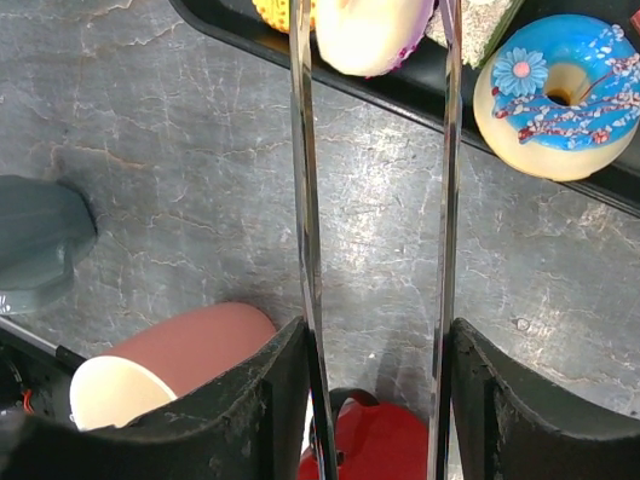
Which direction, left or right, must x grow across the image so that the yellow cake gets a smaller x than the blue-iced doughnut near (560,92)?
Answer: Right
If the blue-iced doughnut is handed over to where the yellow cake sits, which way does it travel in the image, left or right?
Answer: Left
